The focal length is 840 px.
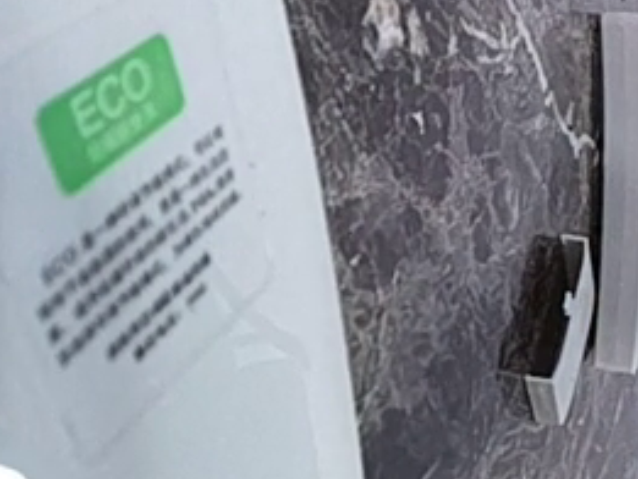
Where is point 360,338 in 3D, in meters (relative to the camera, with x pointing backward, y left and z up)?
(-0.144, -0.007, -0.017)

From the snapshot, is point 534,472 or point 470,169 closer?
point 470,169

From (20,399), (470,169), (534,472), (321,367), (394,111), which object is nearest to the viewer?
(20,399)

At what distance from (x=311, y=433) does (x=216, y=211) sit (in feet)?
0.11

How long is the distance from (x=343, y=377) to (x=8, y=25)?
5.9cm

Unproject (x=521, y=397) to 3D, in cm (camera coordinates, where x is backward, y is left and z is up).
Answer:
(-25.3, -6.4, -4.6)

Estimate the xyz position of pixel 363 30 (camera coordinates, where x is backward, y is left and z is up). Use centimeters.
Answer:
(-13.7, -0.8, 3.4)

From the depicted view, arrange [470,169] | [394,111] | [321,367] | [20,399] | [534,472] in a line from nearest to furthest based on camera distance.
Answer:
1. [20,399]
2. [321,367]
3. [394,111]
4. [470,169]
5. [534,472]

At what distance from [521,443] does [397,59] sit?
0.16 metres

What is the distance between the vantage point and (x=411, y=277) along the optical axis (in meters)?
0.16

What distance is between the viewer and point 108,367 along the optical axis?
6.0 cm

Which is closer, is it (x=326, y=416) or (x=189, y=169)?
(x=189, y=169)

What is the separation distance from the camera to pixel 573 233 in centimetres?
29.6

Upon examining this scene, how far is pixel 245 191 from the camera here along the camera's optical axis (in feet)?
0.24

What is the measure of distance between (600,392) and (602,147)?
129 mm

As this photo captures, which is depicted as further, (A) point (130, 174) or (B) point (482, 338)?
(B) point (482, 338)

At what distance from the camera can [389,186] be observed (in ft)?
0.49

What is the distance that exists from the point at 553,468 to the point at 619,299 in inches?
3.01

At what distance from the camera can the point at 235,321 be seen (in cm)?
7.5

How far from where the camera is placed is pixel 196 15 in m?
0.07

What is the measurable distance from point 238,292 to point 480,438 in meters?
0.16

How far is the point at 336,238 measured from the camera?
0.13 meters

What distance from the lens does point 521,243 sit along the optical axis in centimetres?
23.3
